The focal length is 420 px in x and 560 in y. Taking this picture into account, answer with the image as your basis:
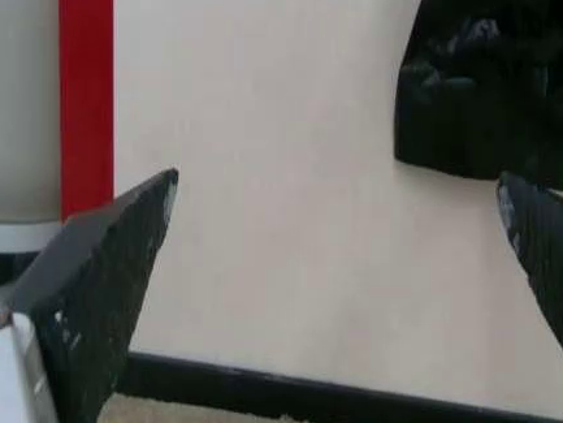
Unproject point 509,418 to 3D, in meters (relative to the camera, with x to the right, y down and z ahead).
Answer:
(0.330, 0.223, 0.597)

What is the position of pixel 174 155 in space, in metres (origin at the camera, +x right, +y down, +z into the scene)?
(-0.144, -0.058, 0.586)

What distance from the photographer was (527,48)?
0.454 m

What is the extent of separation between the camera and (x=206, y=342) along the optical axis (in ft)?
2.088

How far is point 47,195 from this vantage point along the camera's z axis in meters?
0.878

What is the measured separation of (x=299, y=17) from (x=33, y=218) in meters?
0.667

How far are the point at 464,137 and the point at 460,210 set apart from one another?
0.085m

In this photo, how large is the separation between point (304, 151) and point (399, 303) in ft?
0.683

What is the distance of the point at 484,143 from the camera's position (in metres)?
0.494

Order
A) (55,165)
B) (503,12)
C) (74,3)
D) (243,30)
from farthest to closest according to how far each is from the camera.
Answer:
(55,165) > (74,3) > (243,30) > (503,12)

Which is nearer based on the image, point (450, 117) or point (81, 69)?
point (450, 117)

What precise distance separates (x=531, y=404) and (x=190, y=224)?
523 mm

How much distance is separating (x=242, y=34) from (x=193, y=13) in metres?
0.068

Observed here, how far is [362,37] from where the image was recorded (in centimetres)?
52.3

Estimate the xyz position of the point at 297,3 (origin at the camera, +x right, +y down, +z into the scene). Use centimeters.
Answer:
(2.2, -19.8, 52.6)

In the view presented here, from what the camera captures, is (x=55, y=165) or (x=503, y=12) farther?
(x=55, y=165)

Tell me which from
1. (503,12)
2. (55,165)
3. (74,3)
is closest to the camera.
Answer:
(503,12)

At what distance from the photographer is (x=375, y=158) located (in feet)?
1.809

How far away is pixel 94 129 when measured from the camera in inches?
29.08

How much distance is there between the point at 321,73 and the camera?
1.768 feet

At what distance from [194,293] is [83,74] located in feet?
1.149

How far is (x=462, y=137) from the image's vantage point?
1.642 ft

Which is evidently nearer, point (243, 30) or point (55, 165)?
point (243, 30)
